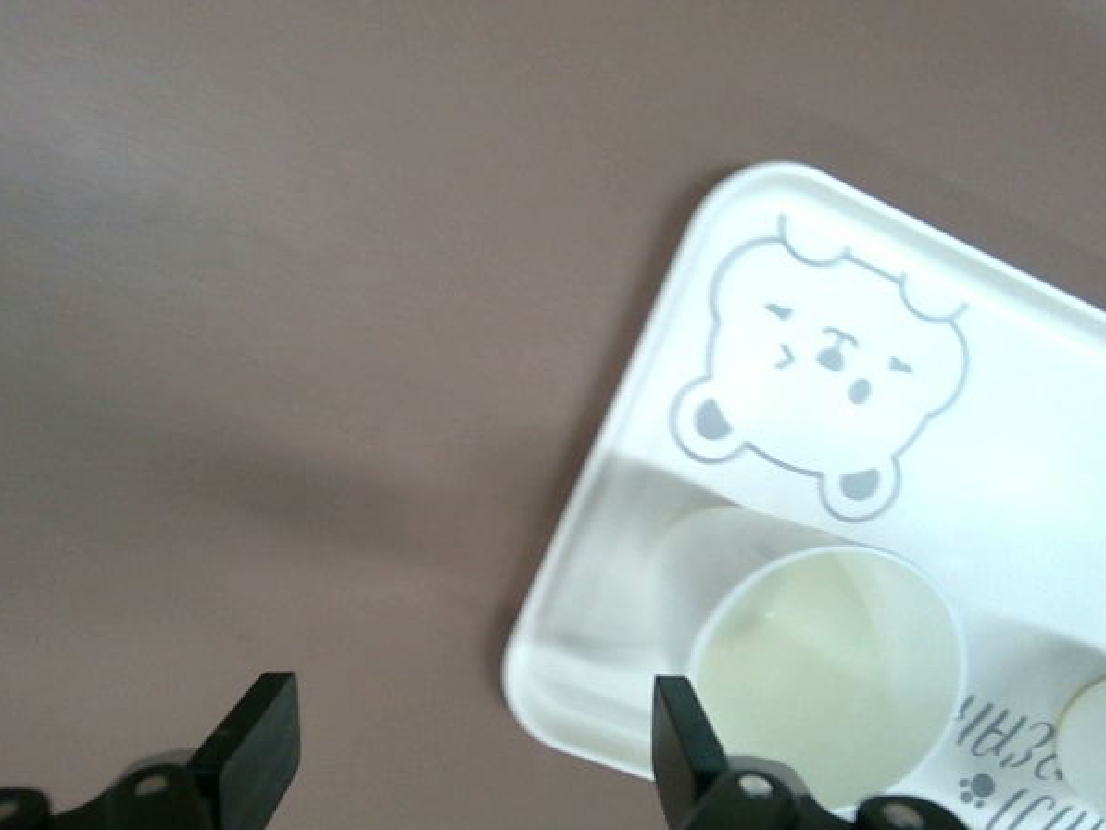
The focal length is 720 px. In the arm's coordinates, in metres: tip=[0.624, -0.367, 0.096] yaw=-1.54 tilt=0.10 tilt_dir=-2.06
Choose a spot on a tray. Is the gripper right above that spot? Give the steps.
Tray: at (940, 436)
Where the gripper would land: (467, 586)
Gap right in the picture ~ 0.177 m
Gap up in the picture ~ 0.051 m
Picture right, in the arm's axes = (cos(yaw), sin(yaw)) = (cos(-1.54), sin(-1.54)) = (0.031, -1.000)
Picture up, in the arm's axes = (-sin(yaw), cos(yaw)) = (1.000, 0.031)
Move = gap right * picture right + gap up * picture up = 0.177 * (0.031, -1.000) + 0.051 * (1.000, 0.031) = (0.056, -0.175) m
Goal = tip + move = (0.624, -0.367) + (0.056, -0.175) = (0.680, -0.542) m
Distance to move = sqrt(0.056**2 + (-0.175)**2) = 0.184 m
Lined up (within 0.02 m)? 0.184 >= 0.02, so no
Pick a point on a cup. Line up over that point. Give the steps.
Cup: at (819, 649)
Where the gripper would land: (467, 586)
Gap right in the picture ~ 0.130 m
Gap up in the picture ~ -0.028 m
Picture right, in the arm's axes = (cos(yaw), sin(yaw)) = (cos(-1.54), sin(-1.54)) = (0.031, -1.000)
Picture up, in the arm's axes = (-sin(yaw), cos(yaw)) = (1.000, 0.031)
Move = gap right * picture right + gap up * picture up = 0.130 * (0.031, -1.000) + (-0.028) * (1.000, 0.031) = (-0.024, -0.131) m
Goal = tip + move = (0.624, -0.367) + (-0.024, -0.131) = (0.600, -0.498) m
Distance to move = sqrt((-0.024)**2 + (-0.131)**2) = 0.133 m
Lined up before moving (within 0.02 m)? 0.133 >= 0.02, so no
